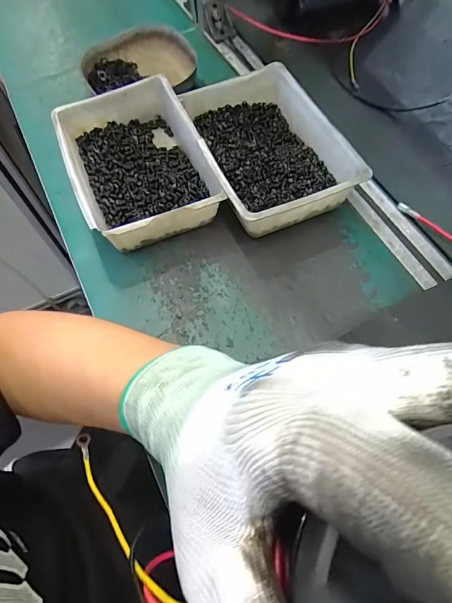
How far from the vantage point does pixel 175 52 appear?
0.513 metres

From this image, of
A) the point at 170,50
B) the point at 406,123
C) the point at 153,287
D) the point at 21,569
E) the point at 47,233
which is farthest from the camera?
the point at 47,233

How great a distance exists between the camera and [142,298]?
15.00 inches

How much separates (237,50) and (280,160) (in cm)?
22.4

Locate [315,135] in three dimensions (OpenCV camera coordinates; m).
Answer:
(0.100, -0.186, 0.420)

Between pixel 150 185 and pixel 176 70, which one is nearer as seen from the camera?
pixel 150 185

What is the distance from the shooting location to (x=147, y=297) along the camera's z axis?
379mm

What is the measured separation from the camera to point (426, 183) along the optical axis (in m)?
0.426

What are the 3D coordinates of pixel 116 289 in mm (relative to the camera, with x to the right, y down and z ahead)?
(-114, -13, 388)

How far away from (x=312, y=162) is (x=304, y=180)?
0.086ft

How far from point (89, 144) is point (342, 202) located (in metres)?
0.296

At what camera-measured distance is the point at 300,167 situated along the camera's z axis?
0.412 metres

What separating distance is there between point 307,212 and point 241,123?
149 mm

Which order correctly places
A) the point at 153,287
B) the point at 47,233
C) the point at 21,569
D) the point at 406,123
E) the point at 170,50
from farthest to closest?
the point at 47,233 → the point at 170,50 → the point at 406,123 → the point at 153,287 → the point at 21,569

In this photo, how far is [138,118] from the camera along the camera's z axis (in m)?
0.463

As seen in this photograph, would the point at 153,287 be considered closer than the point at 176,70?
Yes

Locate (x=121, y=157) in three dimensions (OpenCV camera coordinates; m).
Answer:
(-0.122, -0.167, 0.434)

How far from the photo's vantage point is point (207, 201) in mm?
360

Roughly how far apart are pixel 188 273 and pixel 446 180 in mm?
310

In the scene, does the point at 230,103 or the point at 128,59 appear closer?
the point at 230,103

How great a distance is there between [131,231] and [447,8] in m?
0.593

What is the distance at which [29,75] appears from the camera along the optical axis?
0.541 meters

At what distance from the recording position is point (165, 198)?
0.402 meters
